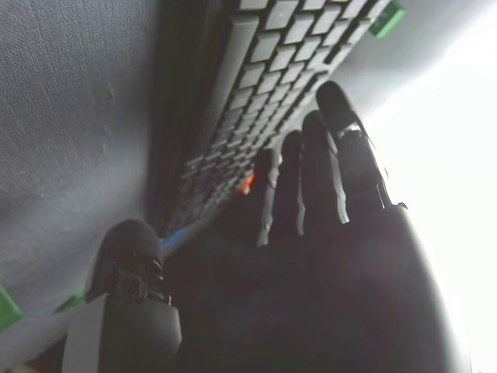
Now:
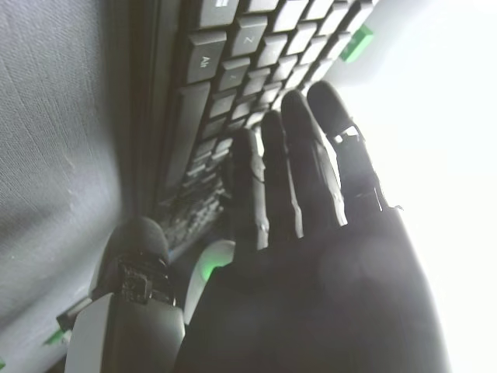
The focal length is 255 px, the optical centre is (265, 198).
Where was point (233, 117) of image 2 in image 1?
[258, 91]
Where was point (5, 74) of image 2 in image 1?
out of view
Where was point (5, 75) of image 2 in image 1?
out of view
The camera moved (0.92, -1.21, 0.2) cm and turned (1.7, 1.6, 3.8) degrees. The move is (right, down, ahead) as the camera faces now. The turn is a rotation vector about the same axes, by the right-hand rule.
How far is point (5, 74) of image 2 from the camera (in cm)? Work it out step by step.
Match in image 1: out of view, so can't triangulate
Depth by eye ≈ 7.2 cm
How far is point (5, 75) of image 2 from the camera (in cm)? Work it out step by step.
Match in image 1: out of view, so can't triangulate
Depth by eye ≈ 7.2 cm
